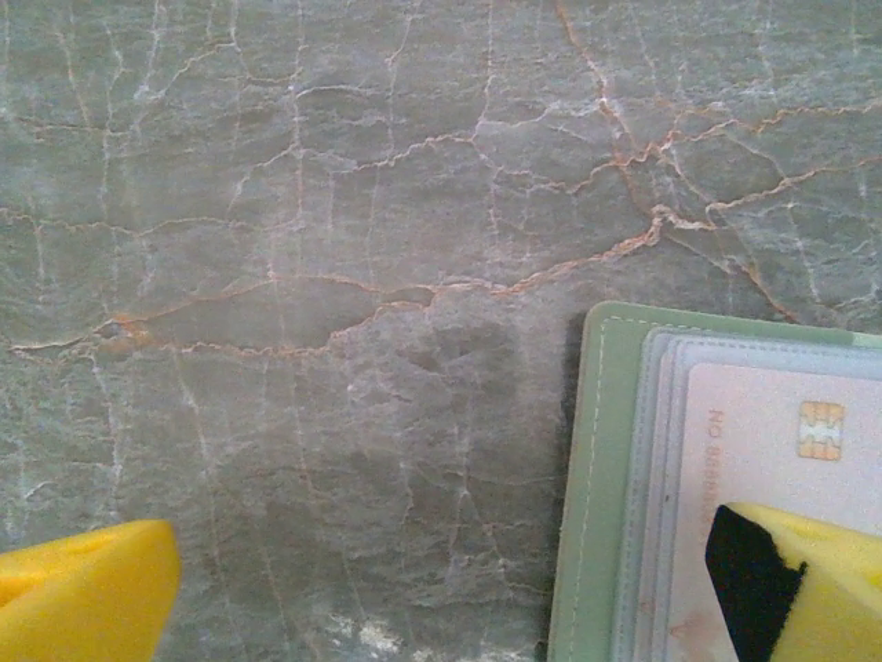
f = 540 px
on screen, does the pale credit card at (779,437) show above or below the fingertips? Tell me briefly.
The pale credit card at (779,437) appears above the fingertips in the image.

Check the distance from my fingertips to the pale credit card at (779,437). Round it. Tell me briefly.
Measured from the fingertips, the pale credit card at (779,437) is 3in away.

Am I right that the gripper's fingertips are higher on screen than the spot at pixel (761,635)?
Yes.

